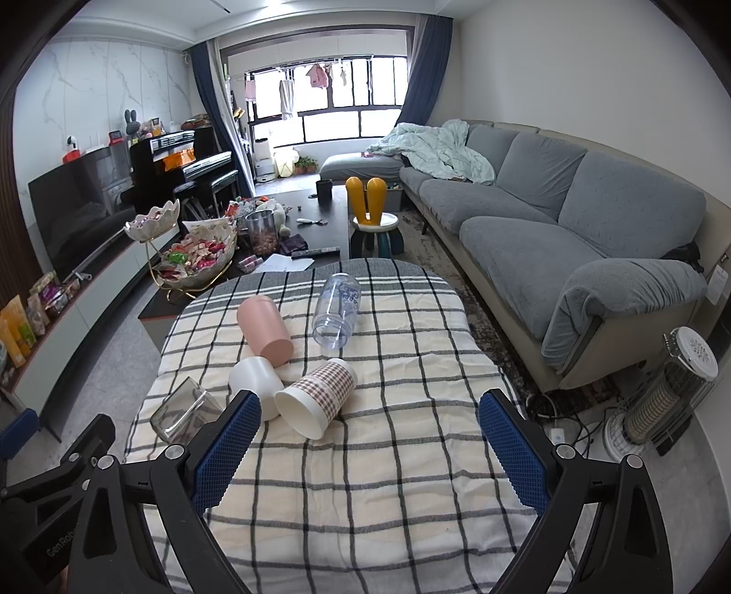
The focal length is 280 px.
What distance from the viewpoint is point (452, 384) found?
0.370 metres

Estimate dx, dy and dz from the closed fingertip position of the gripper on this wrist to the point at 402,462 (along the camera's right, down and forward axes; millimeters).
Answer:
(36, 131, 159)

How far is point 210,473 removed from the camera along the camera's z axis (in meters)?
0.065

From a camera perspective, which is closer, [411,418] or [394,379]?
[411,418]

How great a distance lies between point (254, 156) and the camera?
12.557 ft

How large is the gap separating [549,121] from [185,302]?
2.301 m

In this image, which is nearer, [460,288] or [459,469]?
[459,469]

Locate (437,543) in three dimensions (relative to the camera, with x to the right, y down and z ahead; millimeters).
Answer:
(68, 230, 208)

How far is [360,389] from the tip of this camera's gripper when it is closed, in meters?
0.252

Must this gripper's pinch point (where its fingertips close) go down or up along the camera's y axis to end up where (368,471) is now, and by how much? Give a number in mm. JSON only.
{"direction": "down", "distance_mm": 138}

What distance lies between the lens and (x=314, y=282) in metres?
0.577

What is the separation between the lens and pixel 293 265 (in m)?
0.810

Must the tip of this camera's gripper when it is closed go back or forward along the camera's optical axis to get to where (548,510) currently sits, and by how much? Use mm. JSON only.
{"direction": "back", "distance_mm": 86}

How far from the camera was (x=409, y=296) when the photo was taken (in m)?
0.528

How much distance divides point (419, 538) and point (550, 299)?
672mm

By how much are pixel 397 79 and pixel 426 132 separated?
7.905 ft

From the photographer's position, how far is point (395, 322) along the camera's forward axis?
1.555 ft

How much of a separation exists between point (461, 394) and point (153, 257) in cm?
222.6

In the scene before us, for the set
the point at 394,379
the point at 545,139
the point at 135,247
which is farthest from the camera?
the point at 135,247

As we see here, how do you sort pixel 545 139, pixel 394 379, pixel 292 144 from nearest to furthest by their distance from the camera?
1. pixel 394 379
2. pixel 545 139
3. pixel 292 144

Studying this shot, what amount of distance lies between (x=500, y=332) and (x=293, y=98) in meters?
4.283

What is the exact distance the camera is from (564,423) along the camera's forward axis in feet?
2.399

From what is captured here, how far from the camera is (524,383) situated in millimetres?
893

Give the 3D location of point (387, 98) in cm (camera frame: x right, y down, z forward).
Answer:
(28.2, -354.1, 360.3)

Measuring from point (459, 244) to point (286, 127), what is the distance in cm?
411.8

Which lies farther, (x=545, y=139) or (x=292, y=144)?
(x=292, y=144)

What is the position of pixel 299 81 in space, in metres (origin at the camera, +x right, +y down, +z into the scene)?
(-1.090, -3.615, 3.141)
